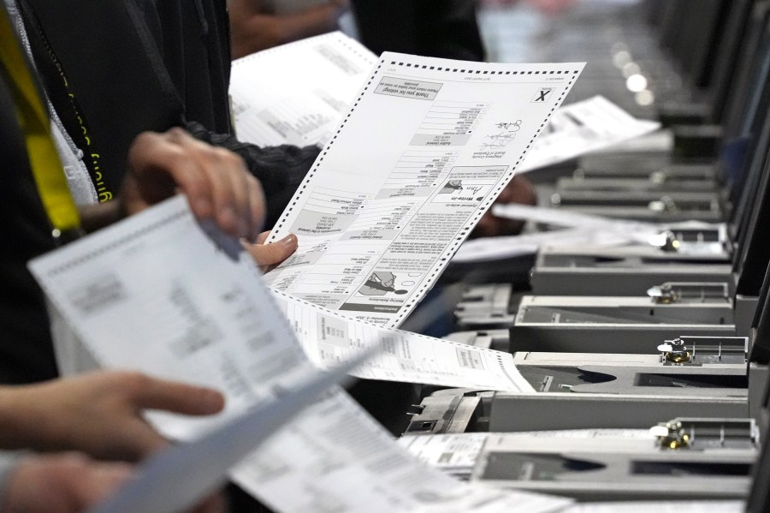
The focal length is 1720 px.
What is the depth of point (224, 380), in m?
1.245
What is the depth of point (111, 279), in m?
1.233
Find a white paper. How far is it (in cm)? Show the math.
Position in the image: (411, 178)
Endpoints: (301, 296), (517, 65)
Span in the image = sqrt((517 - 301)^2 + (296 - 65)^2) = 316 px
Physical span: about 30.0 cm
Depth = focal length * physical span / span in the image = 1720 * 30.0 / 316 = 163.3 cm
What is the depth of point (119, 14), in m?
1.815
